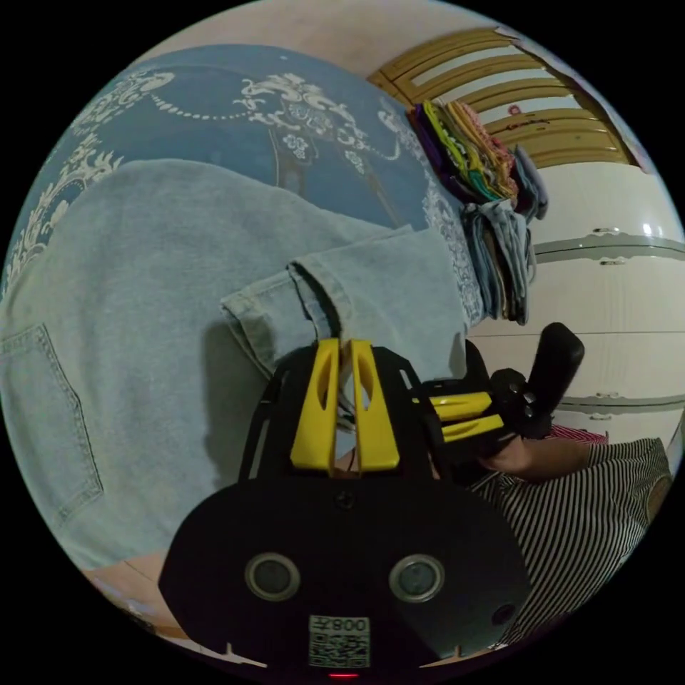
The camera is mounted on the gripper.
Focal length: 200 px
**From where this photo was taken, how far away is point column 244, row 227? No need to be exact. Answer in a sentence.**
In this image, the depth of point column 244, row 227 is roughly 8 inches.

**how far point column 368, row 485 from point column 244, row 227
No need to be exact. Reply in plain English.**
Straight-line distance, point column 368, row 485 to point column 244, row 227: 10 inches.

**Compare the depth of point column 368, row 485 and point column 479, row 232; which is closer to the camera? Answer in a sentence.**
Checking point column 368, row 485 against point column 479, row 232, the one with less depth is point column 368, row 485.

